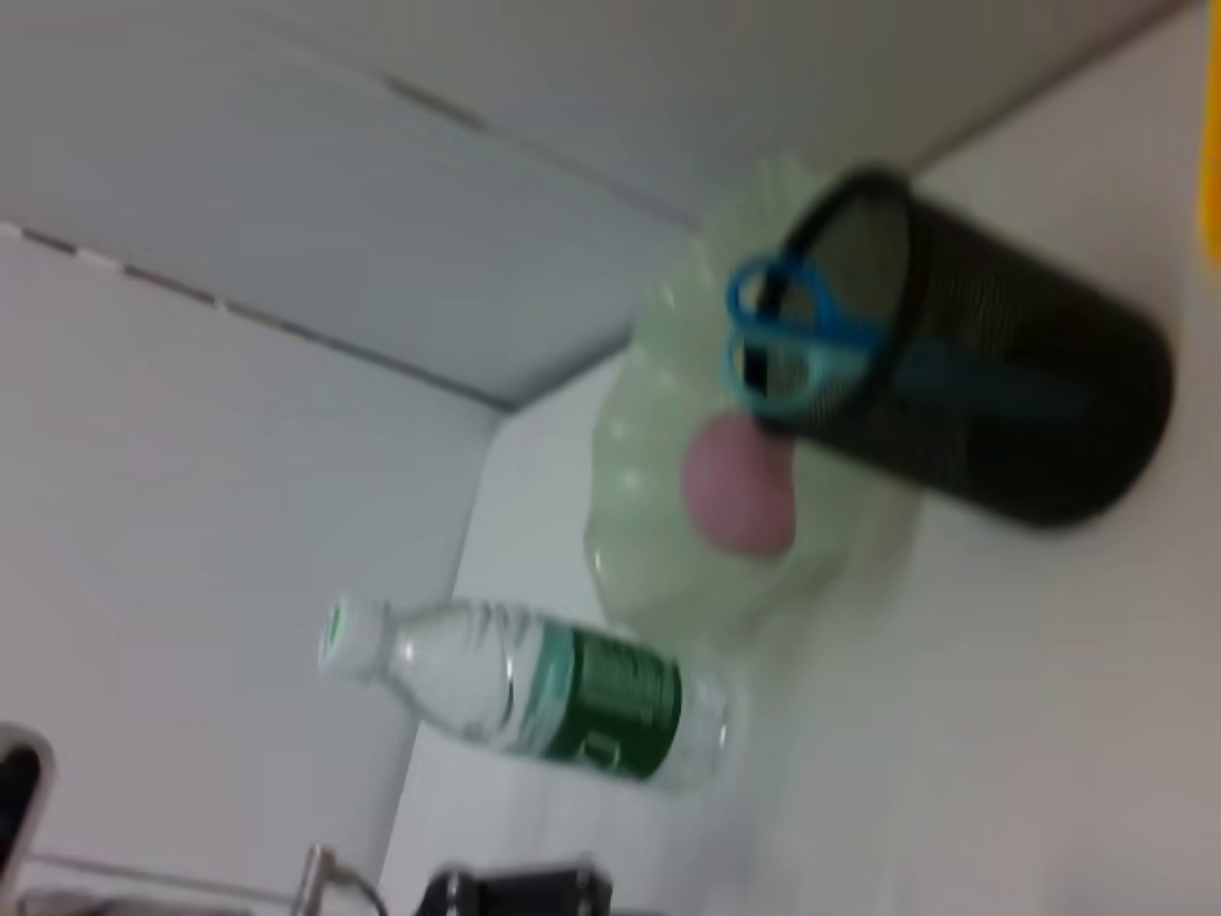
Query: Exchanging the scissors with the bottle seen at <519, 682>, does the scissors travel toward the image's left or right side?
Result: Left.
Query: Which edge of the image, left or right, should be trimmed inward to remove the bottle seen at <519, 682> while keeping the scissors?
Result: Left.
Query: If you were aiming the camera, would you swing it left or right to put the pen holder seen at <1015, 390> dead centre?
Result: Right.
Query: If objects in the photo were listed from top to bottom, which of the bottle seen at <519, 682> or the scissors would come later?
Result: The bottle.
